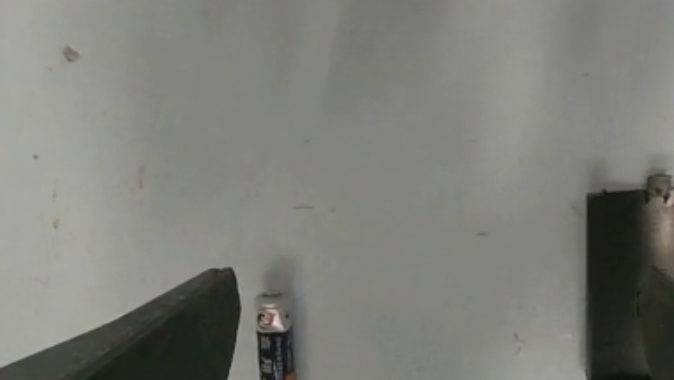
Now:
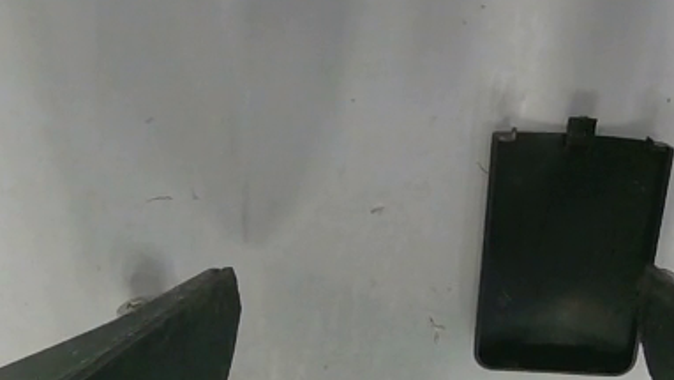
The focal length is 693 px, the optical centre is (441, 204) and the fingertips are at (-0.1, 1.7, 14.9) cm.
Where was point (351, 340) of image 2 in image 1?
[443, 347]
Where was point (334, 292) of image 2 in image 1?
[436, 303]
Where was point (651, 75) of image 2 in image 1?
out of view
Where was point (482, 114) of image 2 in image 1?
[576, 173]
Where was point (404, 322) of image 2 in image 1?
[492, 335]
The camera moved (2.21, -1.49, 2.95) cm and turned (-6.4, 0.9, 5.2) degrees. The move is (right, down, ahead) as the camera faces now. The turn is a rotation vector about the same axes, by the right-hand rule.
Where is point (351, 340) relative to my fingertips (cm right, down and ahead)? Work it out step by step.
In image 1: (443, 347)
Lens distortion: small
Corrected for the turn = (443, 347) rotated by (6.4, -0.9, -5.2) degrees = (441, 268)
Disparity in x = 441 - 351 = 90 px
Pixels from centre = 441 - 441 = 0 px
Depth = (focal length * move right - pixels from centre * move ahead) / disparity = (693 * 2.21 - 0 * 2.95) / 90 = (1531.53 - 0) / 90 = 1531.53 / 90 = 17.0 cm
Right of the camera = (x - centre x) * depth / focal length = (351 - 441) * 17.0 / 693 = -2.2 cm
Down from the camera = (y - centre y) * depth / focal length = (340 - 204) * 17.0 / 693 = 3.3 cm
Offset = (right, down, depth) - fingertips = (-2.2, 3.3, 17.0) - (-0.1, 1.7, 14.9) = (-2.1, 1.6, 2.1) cm
Between the fingers? no
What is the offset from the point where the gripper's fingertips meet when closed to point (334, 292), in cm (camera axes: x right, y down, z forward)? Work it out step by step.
In image 1: (436, 303)
Lens distortion: small
Corrected for the turn = (436, 303) rotated by (6.4, -0.9, -5.2) degrees = (431, 226)
Disparity in x = 431 - 334 = 97 px
Pixels from centre = 431 - 441 = -10 px
Depth = (focal length * move right - pixels from centre * move ahead) / disparity = (693 * 2.21 - (-10) * 2.95) / 97 = (1531.53 - (-29.5)) / 97 = 1561.03 / 97 = 16.1 cm
Right of the camera = (x - centre x) * depth / focal length = (334 - 441) * 16.1 / 693 = -2.5 cm
Down from the camera = (y - centre y) * depth / focal length = (292 - 204) * 16.1 / 693 = 2.0 cm
Offset = (right, down, depth) - fingertips = (-2.5, 2.0, 16.1) - (-0.1, 1.7, 14.9) = (-2.4, 0.3, 1.2) cm
Between the fingers? maybe
